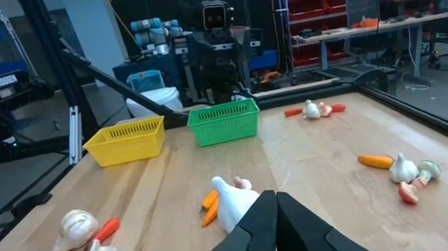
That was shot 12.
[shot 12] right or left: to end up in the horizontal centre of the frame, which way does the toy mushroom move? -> Left
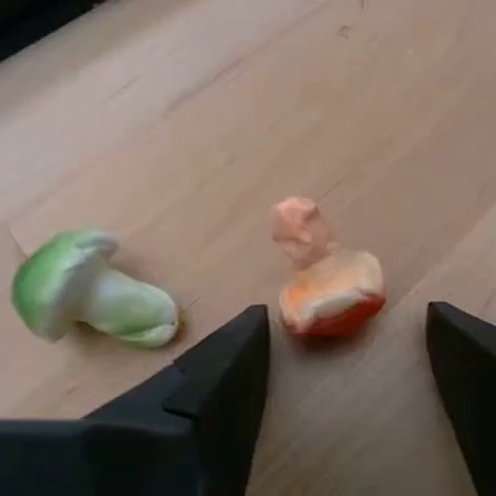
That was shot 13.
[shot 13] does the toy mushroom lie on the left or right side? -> Left
